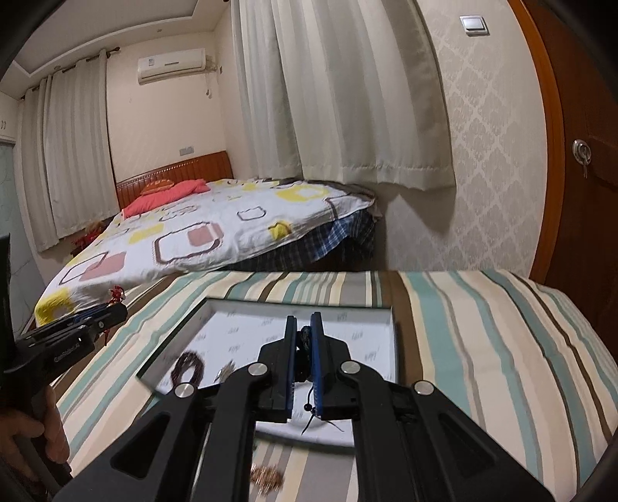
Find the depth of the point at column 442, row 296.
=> 36.3 cm
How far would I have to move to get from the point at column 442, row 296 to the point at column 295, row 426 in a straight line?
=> 31.9 cm
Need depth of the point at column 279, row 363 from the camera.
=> 8.2 cm
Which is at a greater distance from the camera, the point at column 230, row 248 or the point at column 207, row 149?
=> the point at column 207, row 149
